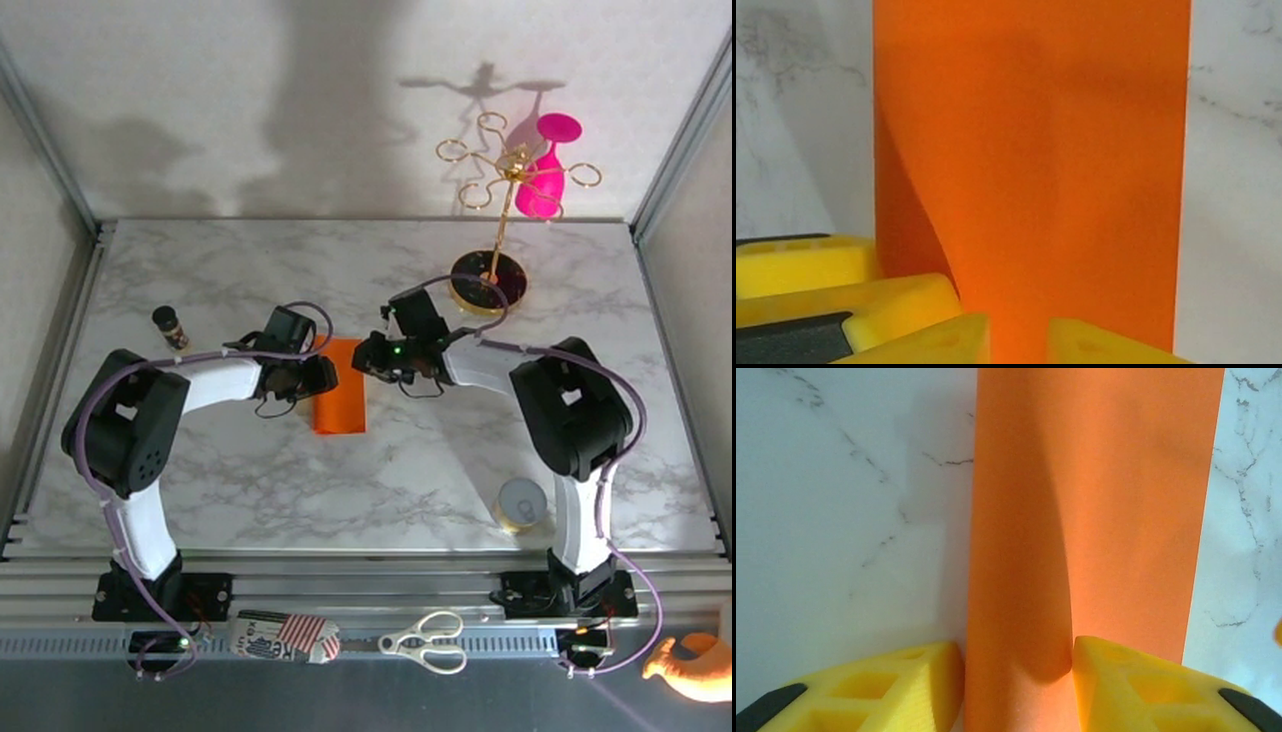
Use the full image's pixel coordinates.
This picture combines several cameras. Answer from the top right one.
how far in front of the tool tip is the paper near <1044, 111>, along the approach ~5.3 centimeters
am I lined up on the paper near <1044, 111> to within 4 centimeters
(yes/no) yes
